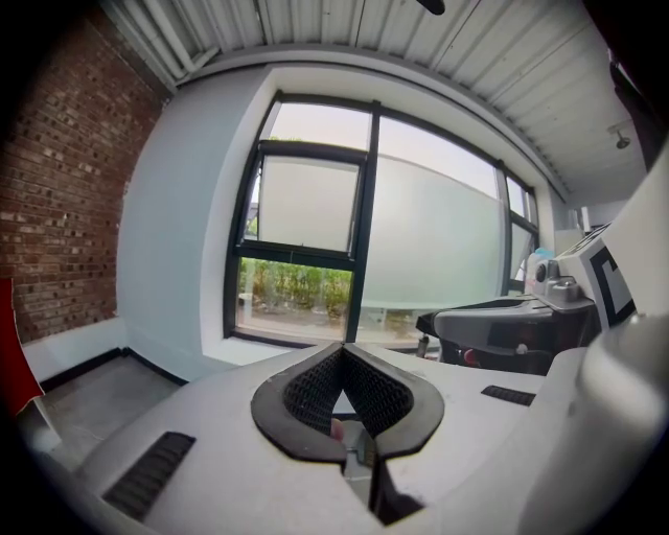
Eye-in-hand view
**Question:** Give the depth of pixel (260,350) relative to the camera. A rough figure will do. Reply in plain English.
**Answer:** Pixel (260,350) sits about 937 mm away.

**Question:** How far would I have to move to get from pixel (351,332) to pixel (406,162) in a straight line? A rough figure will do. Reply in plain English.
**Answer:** 1444 mm

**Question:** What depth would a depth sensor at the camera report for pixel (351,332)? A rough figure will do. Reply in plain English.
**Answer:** Estimated at 1057 mm.

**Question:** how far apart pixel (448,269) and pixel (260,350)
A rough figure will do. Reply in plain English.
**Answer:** About 1615 mm.

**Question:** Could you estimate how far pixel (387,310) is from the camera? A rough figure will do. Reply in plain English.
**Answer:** I'd say 1188 mm.

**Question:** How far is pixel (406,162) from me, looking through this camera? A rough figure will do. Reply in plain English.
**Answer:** Roughly 1156 mm.

